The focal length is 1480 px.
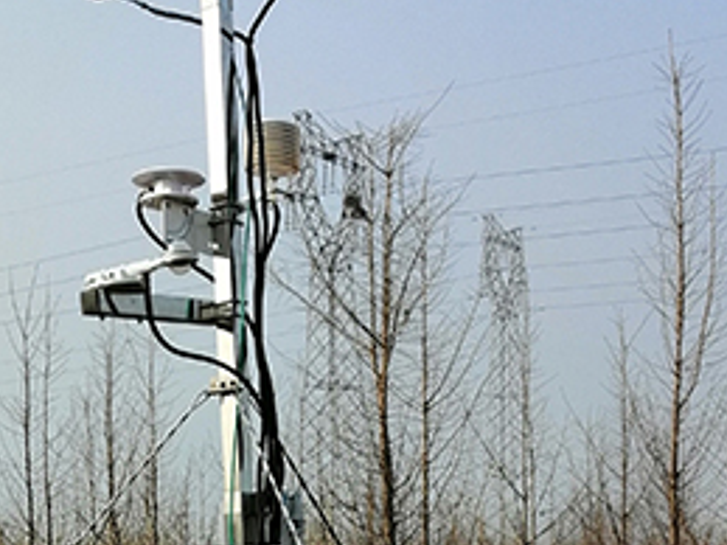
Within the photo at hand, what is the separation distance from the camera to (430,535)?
16.3m

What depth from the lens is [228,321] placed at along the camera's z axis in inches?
177

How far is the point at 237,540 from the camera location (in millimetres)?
4440

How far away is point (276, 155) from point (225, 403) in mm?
850

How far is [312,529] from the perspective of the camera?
2180 cm

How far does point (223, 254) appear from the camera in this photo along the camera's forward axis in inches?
178

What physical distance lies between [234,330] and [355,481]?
39.7 feet

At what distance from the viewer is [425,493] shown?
51.1 feet

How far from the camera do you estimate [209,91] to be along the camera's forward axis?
459cm

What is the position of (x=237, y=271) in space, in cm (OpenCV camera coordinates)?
(-39, 0, 454)

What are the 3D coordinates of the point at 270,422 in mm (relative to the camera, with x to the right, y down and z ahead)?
(-278, 450, 4401)

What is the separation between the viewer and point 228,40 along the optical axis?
15.1 ft

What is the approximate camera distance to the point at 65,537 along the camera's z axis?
65.2ft

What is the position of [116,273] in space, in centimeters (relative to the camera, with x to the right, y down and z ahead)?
(-76, 0, 447)
